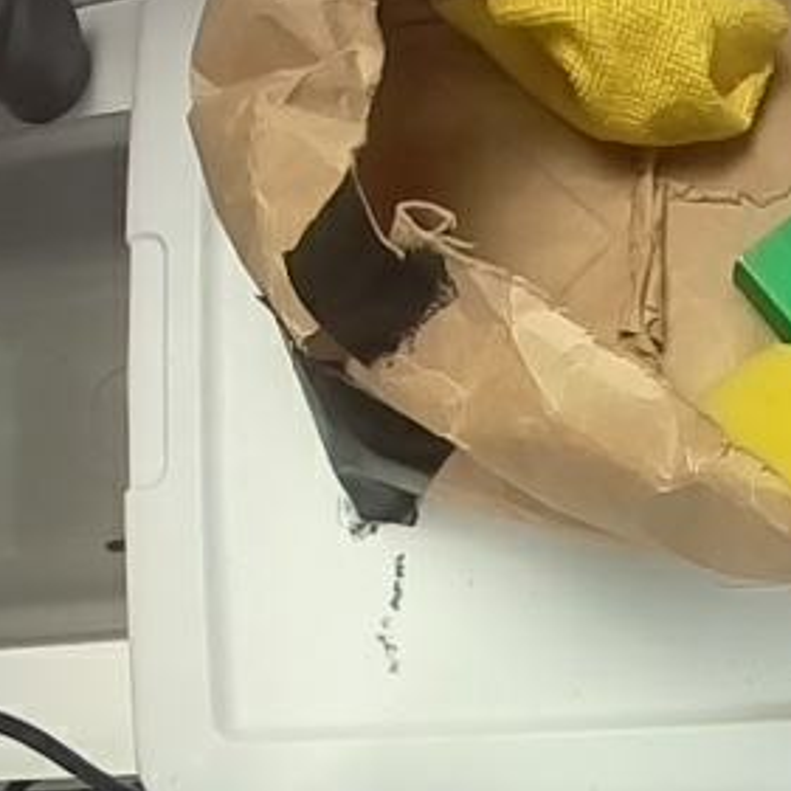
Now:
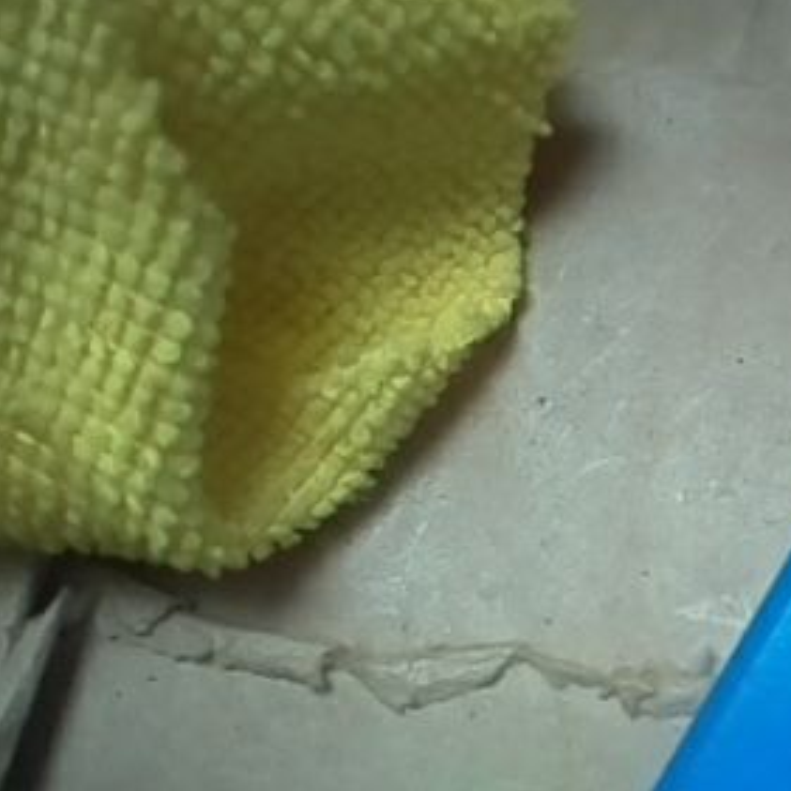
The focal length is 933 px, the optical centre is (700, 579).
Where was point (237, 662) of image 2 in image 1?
[712, 199]
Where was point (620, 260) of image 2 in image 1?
out of view
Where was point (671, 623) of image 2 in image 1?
out of view
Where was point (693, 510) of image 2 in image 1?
out of view
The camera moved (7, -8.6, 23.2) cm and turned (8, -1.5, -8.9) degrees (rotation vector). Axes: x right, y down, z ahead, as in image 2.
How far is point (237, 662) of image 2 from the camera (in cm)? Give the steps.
Same point in image 1: (712, 199)
Lens distortion: too large to triangulate
Estimated depth: about 8.3 cm
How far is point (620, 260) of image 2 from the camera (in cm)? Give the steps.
Same point in image 1: out of view, so can't triangulate
Estimated depth: about 9.0 cm
